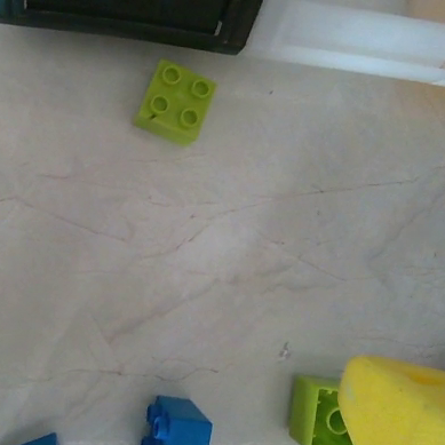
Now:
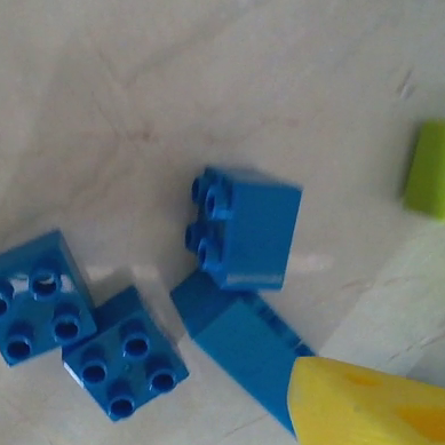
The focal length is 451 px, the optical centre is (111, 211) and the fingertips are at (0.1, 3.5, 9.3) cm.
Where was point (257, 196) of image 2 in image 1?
[185, 425]
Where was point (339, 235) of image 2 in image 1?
out of view
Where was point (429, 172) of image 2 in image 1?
[300, 412]
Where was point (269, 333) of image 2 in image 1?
out of view
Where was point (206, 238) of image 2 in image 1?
out of view
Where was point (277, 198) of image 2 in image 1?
[196, 429]
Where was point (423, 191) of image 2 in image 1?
[297, 425]
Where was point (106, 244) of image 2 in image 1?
out of view
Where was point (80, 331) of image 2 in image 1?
out of view
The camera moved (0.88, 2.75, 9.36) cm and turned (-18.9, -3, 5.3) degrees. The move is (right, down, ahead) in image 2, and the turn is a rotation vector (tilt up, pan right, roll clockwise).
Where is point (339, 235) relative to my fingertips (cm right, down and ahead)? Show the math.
Match in image 1: out of view, so can't triangulate
Depth by eye ~ 16.3 cm
Right of the camera = (x - centre x) * depth / focal length = (339 - 111) * 16.3 / 451 = 8.2 cm
Down from the camera = (y - centre y) * depth / focal length = (235 - 211) * 16.3 / 451 = 0.9 cm
From the fingertips = (right, down, depth) - fingertips = (8.2, 0.9, 16.3) - (0.1, 3.5, 9.3) = (8.1, -2.6, 7.0) cm
Between the fingers? no
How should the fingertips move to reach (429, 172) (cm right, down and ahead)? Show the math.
Match in image 1: (300, 412)
Lens distortion: small
With the camera's turn undone = (300, 412) rotated by (18.9, 3, -5.3) degrees = (323, 236)
Shift in x = 323 - 429 = -106 px
Pixels from centre = 323 - 111 = 212 px
Depth = (focal length * move right - pixels from centre * move ahead) / shift = (451 * 0.88 - 212 * 9.36) / (-106) = (396.88 - 1984.32) / (-106) = -1587.44 / (-106) = 15.0 cm
Right of the camera ~ 10.8 cm
Down from the camera ~ -1.3 cm
From the fingertips = (right, down, depth) - fingertips = (10.8, -1.3, 15.0) - (0.1, 3.5, 9.3) = (10.7, -4.8, 5.7) cm
Between the fingers? no
